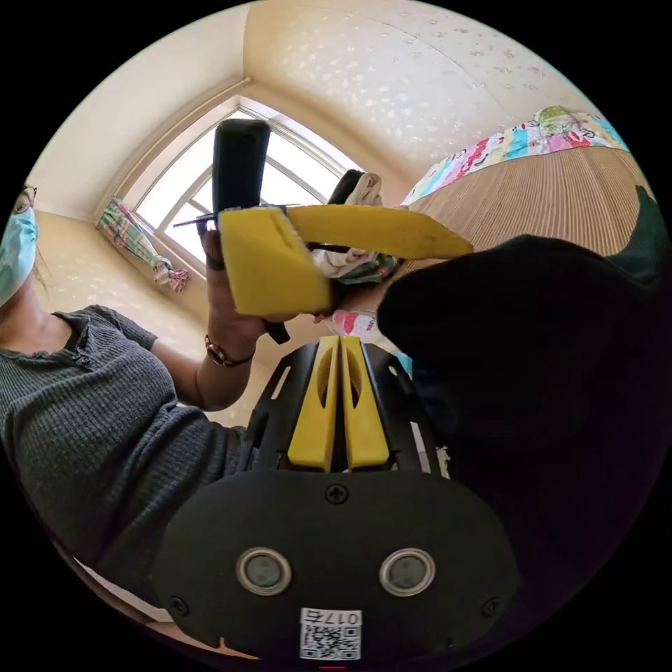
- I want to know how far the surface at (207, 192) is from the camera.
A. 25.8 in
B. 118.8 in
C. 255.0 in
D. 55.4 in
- D.
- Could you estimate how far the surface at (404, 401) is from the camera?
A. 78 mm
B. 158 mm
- A.
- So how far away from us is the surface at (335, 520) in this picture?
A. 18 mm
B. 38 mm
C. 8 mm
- B.
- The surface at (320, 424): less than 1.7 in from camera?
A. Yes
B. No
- B.
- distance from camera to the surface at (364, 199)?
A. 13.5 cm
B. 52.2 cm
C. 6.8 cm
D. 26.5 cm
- B.
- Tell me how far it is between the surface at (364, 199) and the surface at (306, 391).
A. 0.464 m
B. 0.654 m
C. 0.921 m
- B.
